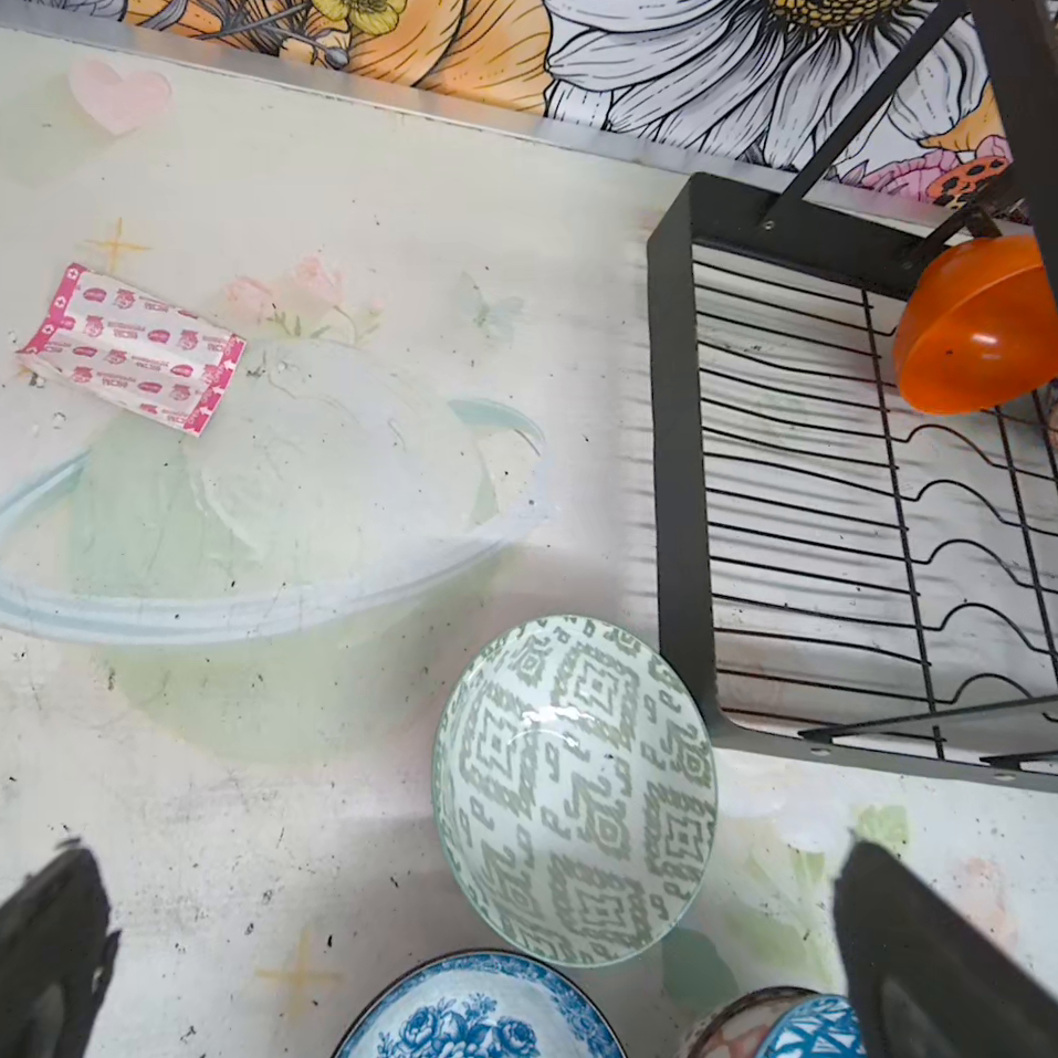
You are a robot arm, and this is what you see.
Suppose the image were accidentally flipped top-to-bottom. On which side of centre would the pink-and-white printed packet near (115, 339) then be, right or left?
Answer: left
If you cut the photo in half but wanted to keep the pink-and-white printed packet near (115, 339), which half would you keep, left or right?
Answer: left
